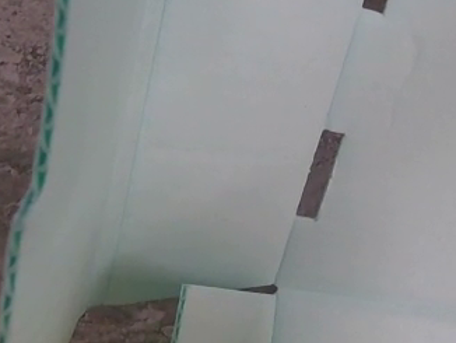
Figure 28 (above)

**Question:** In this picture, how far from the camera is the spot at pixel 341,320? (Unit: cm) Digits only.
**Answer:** 12.6

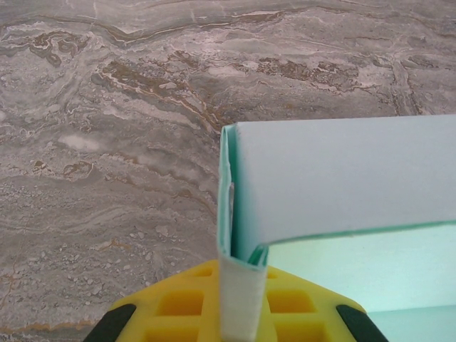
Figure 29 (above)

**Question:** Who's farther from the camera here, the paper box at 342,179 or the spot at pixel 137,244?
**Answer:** spot at pixel 137,244

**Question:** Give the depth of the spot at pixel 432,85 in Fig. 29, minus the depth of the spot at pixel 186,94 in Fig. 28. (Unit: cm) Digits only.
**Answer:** 22.2

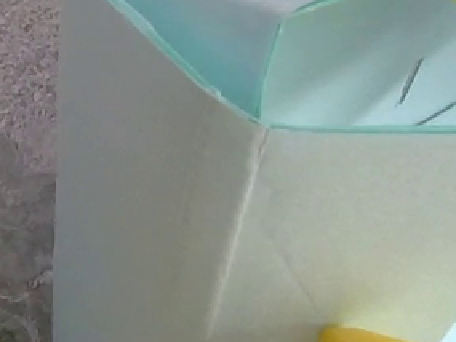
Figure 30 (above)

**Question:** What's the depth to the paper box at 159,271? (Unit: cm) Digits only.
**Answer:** 9.1

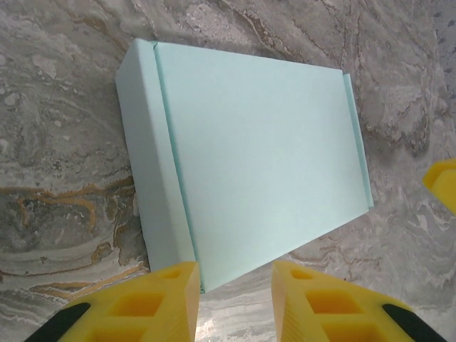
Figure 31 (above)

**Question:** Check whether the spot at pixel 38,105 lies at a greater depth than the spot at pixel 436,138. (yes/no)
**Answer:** no

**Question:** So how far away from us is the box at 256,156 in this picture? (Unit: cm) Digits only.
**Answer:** 13.5

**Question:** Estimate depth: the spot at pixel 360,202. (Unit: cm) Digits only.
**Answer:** 18.8

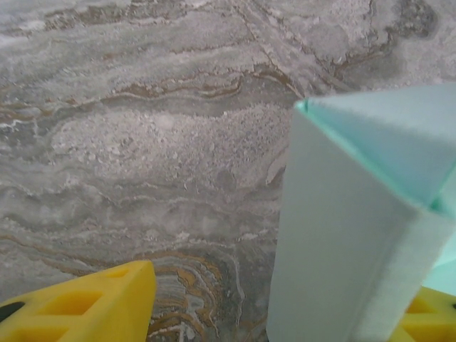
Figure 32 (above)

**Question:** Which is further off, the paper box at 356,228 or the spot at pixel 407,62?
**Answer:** spot at pixel 407,62

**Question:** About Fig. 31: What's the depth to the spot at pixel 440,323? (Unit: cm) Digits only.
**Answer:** 35.0

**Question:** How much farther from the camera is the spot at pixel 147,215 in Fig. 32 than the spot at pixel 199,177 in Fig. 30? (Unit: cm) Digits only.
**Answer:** 6.5

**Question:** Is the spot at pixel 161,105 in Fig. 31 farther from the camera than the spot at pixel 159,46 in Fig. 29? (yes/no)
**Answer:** no

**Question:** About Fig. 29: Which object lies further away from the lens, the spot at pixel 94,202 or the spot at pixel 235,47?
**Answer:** spot at pixel 235,47

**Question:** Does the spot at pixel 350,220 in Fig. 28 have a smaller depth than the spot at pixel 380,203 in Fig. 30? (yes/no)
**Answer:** no

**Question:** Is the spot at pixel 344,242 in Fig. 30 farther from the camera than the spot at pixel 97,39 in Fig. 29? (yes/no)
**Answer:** no

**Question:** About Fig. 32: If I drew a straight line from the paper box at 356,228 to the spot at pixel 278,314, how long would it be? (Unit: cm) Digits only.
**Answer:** 6.8

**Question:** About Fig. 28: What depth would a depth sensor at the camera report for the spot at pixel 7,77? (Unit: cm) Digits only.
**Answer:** 13.2

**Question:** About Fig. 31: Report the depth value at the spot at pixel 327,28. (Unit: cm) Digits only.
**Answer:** 27.4

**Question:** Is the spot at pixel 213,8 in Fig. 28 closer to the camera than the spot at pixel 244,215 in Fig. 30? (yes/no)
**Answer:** no

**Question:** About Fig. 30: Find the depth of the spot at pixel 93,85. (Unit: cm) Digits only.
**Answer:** 9.3

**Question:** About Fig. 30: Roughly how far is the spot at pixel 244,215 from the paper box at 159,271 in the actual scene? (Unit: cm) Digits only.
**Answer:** 2.2

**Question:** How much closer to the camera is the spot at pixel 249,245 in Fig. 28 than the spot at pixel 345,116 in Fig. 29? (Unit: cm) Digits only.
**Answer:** 16.7

